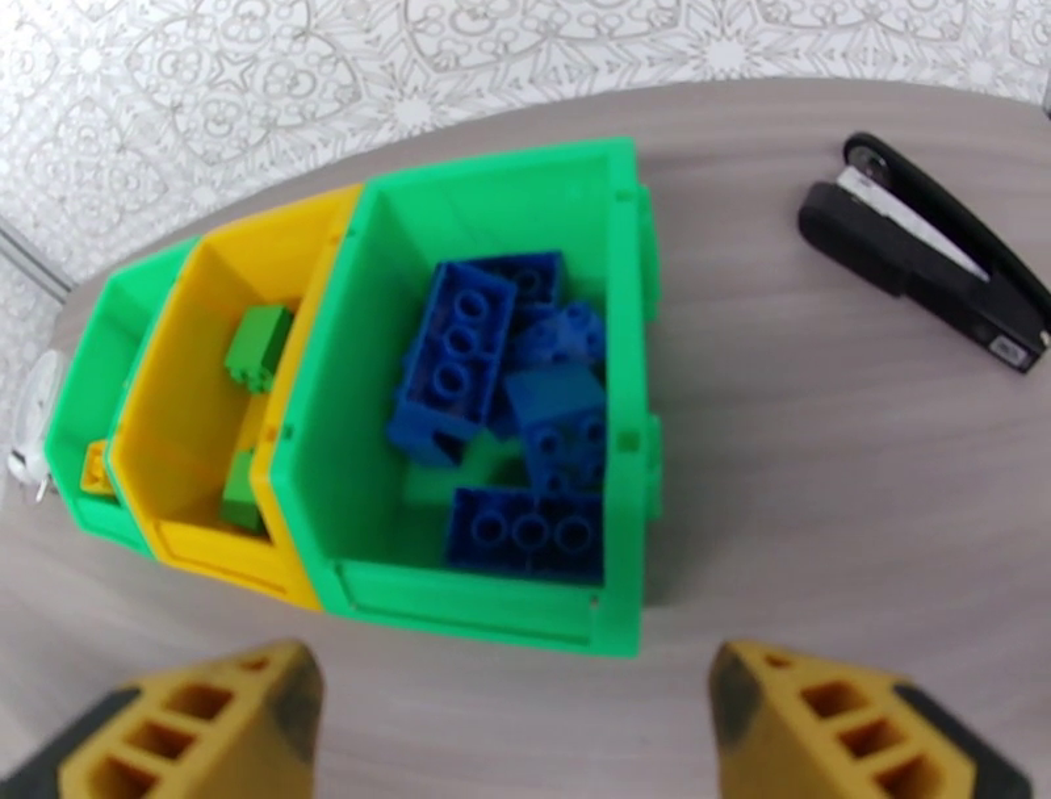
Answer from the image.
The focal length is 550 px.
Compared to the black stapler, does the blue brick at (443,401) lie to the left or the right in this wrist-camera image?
Left.
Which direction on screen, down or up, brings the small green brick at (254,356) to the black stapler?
Up.
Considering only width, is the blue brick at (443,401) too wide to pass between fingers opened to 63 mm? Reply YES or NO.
NO.
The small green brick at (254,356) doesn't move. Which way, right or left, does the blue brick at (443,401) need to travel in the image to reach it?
Left.
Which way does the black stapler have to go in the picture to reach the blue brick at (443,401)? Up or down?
Down.
